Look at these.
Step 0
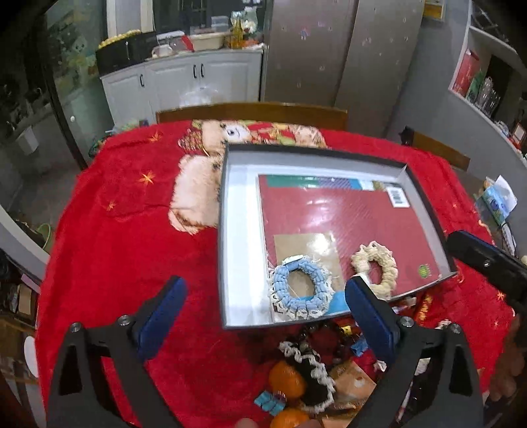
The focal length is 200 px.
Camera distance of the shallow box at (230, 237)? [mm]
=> 219
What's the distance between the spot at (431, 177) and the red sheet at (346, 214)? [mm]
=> 325
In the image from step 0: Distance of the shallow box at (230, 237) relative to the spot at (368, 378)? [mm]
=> 205
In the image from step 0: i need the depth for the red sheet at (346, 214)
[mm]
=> 249
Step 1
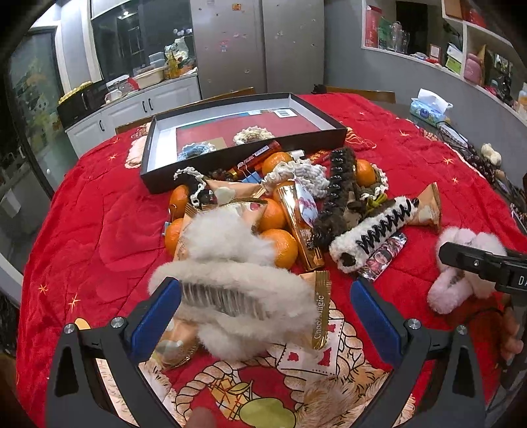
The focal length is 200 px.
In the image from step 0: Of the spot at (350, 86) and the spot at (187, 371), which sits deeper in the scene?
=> spot at (350, 86)
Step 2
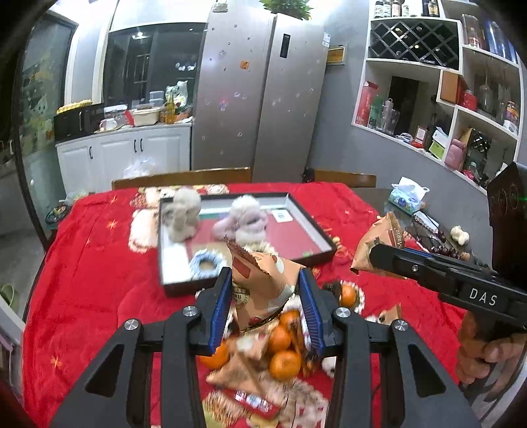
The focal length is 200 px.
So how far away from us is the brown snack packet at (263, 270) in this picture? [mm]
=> 105
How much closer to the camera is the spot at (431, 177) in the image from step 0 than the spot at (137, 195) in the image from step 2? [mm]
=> 117
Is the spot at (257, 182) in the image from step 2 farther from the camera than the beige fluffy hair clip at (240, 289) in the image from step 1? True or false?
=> true
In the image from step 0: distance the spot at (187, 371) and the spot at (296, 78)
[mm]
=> 1257
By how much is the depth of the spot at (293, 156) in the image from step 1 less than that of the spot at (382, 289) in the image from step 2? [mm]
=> 59
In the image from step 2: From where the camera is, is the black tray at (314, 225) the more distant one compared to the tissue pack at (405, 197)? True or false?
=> false
